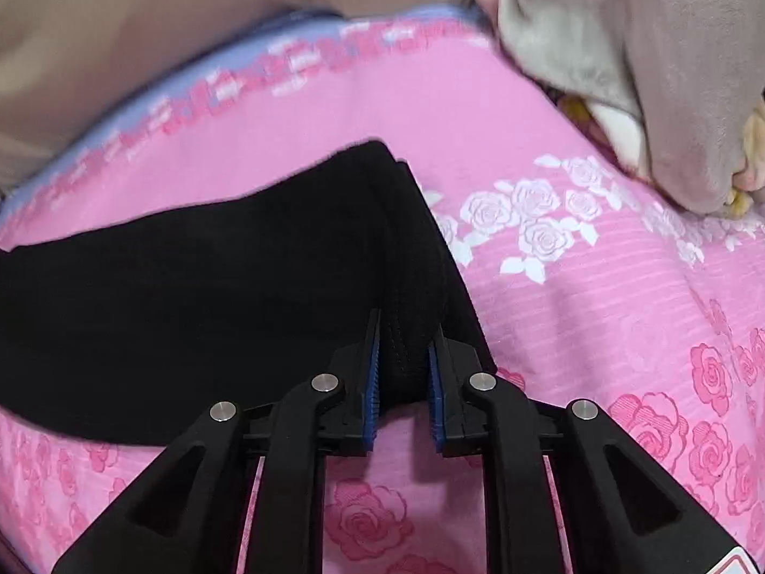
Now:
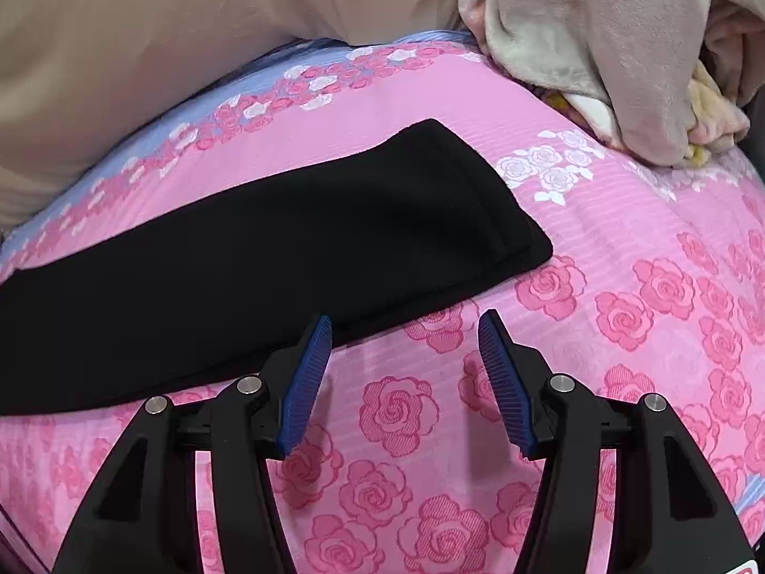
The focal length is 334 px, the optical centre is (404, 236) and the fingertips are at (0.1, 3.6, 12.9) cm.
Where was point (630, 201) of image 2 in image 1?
[639, 289]
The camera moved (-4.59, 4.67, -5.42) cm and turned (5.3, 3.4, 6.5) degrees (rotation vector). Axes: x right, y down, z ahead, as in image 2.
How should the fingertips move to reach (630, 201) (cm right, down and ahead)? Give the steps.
Match in image 1: (639, 289)
Lens distortion: too large to triangulate
Depth ≈ 18.4 cm
Right of the camera ≈ 15.0 cm
Down from the camera ≈ -2.4 cm
Offset = (right, down, depth) - fingertips = (15.0, -2.4, 18.4) - (0.1, 3.6, 12.9) = (14.9, -6.0, 5.5) cm
Would the fingertips close on that exact spot? no
